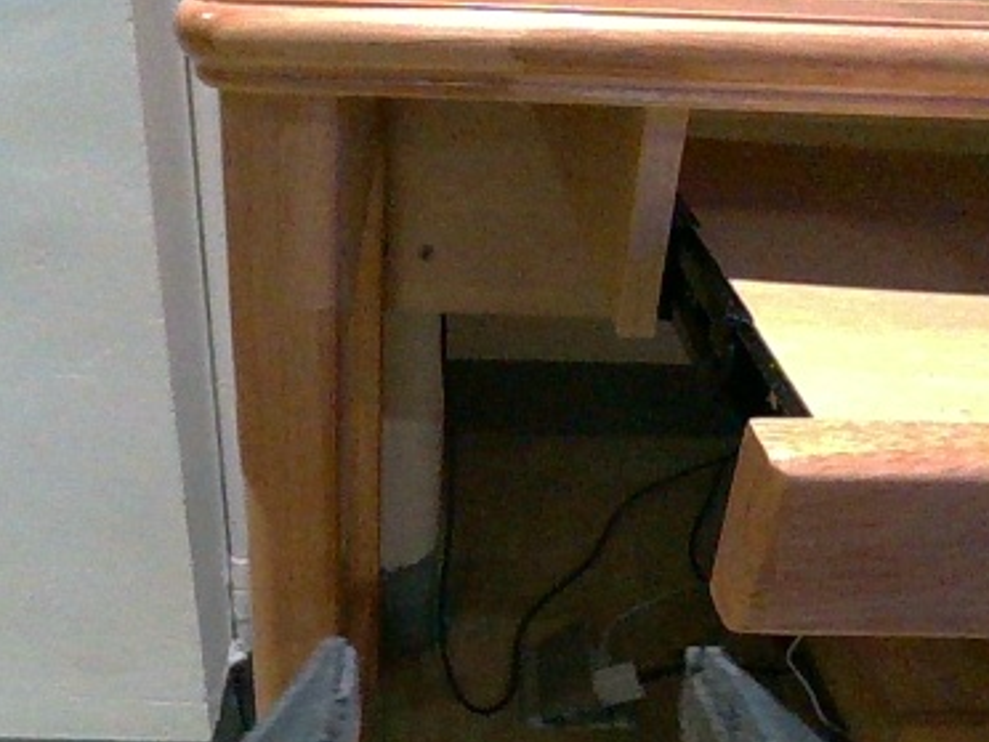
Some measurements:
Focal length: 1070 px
For this image, determine the depth of the desk leg near (293,365). Round it. Don't use digits.
Answer: Thirty-eight centimetres.
Does the hand's line of travel pass the desk leg near (293,365) at a distance of 5 centimetres or less?
Answer: No.
